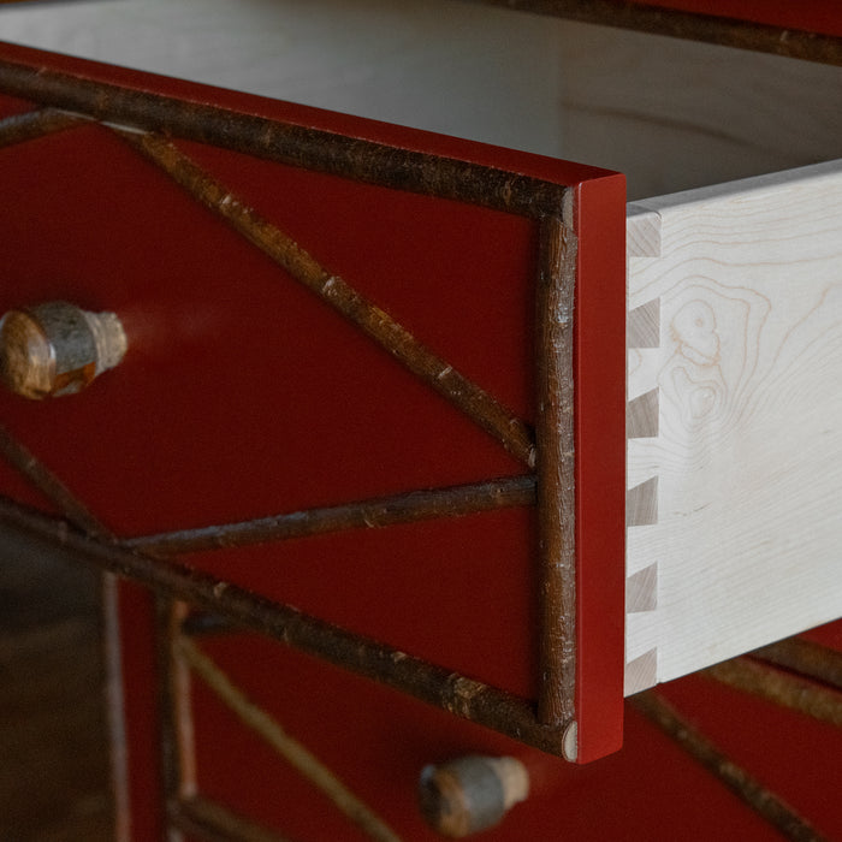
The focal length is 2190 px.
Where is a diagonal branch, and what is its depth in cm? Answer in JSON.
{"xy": [343, 296], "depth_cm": 81.2}
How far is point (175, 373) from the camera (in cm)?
90.9
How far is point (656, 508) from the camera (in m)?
0.784
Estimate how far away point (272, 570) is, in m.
0.901
